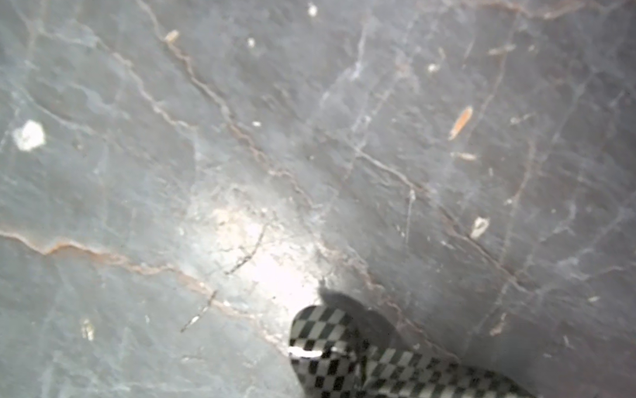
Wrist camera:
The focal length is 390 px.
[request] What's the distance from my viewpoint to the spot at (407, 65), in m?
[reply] 0.08 meters
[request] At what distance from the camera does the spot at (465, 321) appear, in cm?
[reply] 8 centimeters
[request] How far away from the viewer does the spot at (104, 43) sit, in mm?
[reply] 101 millimeters
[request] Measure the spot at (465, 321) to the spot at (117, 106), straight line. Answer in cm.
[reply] 9 centimeters
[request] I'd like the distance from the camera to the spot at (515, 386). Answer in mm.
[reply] 80 millimeters
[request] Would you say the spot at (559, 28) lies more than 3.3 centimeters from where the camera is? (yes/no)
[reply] Yes
